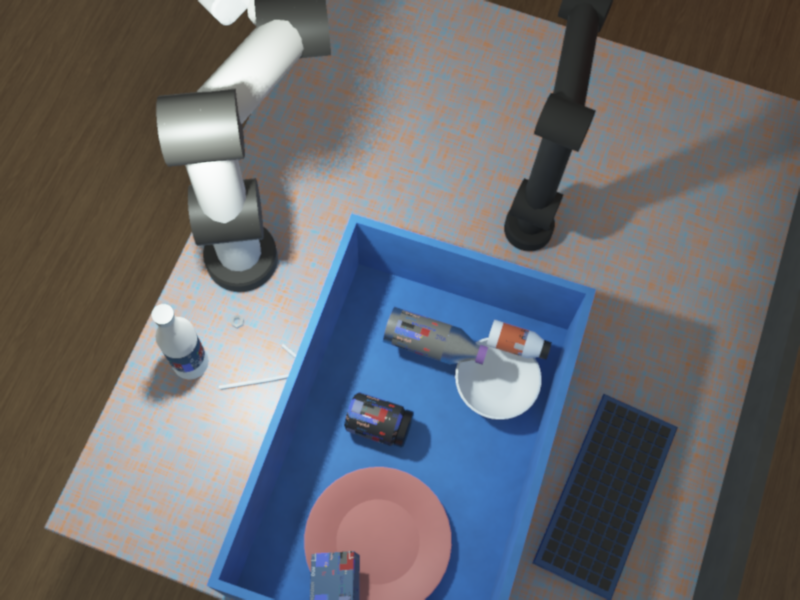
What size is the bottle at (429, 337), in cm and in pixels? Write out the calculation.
Physical size ≈ 16.2 cm
Opposite edges: (387, 323), (484, 356)
Size in pixels = √((484 − 387)² + (356 − 323)²) = 102 px
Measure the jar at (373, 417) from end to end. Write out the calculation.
Physical size ≈ 10.0 cm
Opposite edges: (348, 409), (408, 430)
Size in pixels = √((408 − 348)² + (430 − 409)²) = 64 px
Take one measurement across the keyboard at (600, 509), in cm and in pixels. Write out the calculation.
Physical size ≈ 29.7 cm
Opposite edges: (571, 581), (642, 411)
Size in pixels = √((642 − 571)² + (581 − 411)²) = 184 px
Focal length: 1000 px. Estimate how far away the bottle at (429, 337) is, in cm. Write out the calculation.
Distance from the camera = focal length × physical size / size in pixels = 1000 × 16.2 / 102 = 158.8 cm
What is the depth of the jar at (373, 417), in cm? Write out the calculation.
Distance from the camera = focal length × physical size / size in pixels = 1000 × 10.0 / 64 = 156.2 cm
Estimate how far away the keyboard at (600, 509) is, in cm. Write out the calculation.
Distance from the camera = focal length × physical size / size in pixels = 1000 × 29.7 / 184 = 161.4 cm
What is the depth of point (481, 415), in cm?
164.5
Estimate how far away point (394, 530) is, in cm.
157.2
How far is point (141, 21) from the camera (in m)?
2.80
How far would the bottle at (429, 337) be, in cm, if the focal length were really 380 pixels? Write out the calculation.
Distance from the camera = focal length × physical size / size in pixels = 380 × 16.2 / 102 = 60.4 cm
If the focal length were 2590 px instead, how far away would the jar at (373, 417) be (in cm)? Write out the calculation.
Distance from the camera = focal length × physical size / size in pixels = 2590 × 10.0 / 64 = 404.7 cm
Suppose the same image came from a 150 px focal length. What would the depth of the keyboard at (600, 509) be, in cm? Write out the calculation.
Distance from the camera = focal length × physical size / size in pixels = 150 × 29.7 / 184 = 24.2 cm
